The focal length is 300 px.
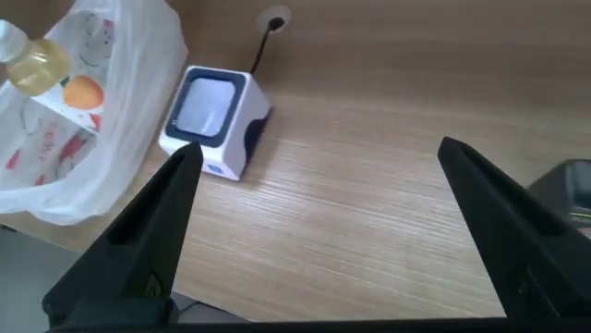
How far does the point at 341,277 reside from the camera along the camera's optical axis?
300 mm

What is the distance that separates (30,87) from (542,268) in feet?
1.47

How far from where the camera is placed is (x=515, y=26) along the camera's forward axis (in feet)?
1.23

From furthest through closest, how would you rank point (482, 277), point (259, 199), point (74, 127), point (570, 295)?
1. point (74, 127)
2. point (259, 199)
3. point (482, 277)
4. point (570, 295)

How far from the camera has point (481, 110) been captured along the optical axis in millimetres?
338

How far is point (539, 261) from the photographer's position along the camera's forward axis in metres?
0.07

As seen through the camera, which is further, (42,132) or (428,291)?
(42,132)

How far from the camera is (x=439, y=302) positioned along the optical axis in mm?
273

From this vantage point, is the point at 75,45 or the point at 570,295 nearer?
the point at 570,295

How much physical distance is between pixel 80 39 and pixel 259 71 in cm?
28.9

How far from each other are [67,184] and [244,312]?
24.9 centimetres

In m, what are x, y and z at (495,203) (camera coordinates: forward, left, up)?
(0.087, -0.058, -0.011)

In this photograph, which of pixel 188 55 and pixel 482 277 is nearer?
pixel 482 277

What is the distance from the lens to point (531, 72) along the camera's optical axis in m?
0.34

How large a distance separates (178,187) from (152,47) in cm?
39.4

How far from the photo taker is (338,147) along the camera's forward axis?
0.36m

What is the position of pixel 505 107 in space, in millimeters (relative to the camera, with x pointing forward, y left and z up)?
(334, -235, 64)

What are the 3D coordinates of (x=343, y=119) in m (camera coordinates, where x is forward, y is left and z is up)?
(0.372, -0.060, 0.056)

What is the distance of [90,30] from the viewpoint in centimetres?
46.8

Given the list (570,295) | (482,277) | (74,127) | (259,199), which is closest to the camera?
(570,295)

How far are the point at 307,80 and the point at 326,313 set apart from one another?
0.937ft

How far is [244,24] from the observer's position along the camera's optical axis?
490mm
